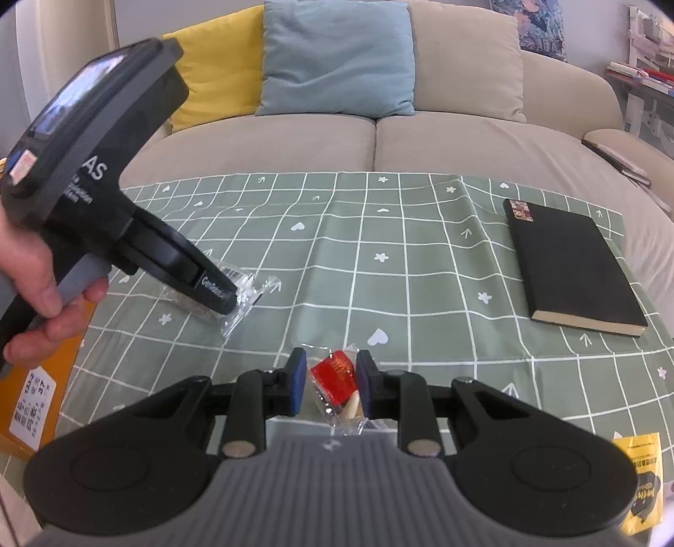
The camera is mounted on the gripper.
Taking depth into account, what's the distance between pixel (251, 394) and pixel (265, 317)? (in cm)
17.8
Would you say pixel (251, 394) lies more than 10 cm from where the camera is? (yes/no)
No
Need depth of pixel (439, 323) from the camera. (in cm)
23.6
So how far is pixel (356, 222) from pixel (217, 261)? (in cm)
15.9
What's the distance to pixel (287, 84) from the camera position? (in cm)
73.2
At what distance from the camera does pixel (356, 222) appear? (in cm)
35.4
